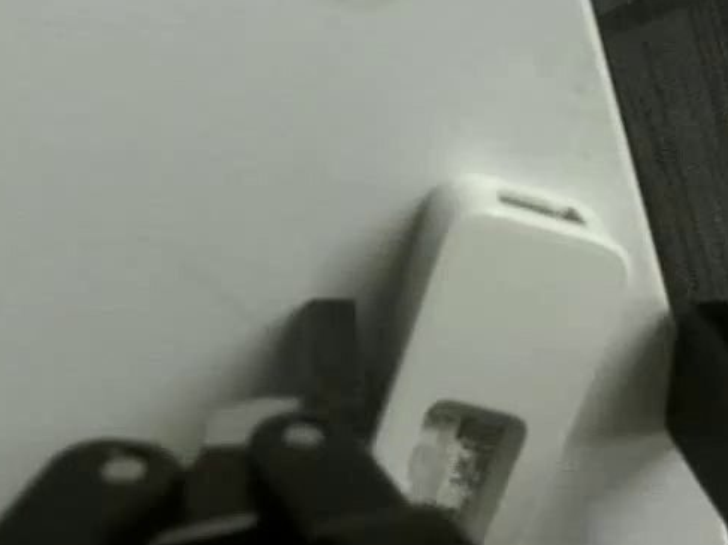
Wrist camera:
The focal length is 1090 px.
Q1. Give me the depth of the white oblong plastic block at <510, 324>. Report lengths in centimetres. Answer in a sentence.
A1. The white oblong plastic block at <510, 324> sits 15.1 cm from the camera.

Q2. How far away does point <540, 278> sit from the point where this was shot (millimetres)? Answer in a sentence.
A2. Point <540, 278> is at a depth of 149 mm.

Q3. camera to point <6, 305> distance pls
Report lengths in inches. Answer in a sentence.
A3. The range from the camera to point <6, 305> is 6.3 in.

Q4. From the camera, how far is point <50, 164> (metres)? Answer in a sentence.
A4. The z-distance from the camera to point <50, 164> is 0.153 m.

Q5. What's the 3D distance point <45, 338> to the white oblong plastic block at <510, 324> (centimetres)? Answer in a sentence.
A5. The distance separating point <45, 338> and the white oblong plastic block at <510, 324> is roughly 6.8 cm.

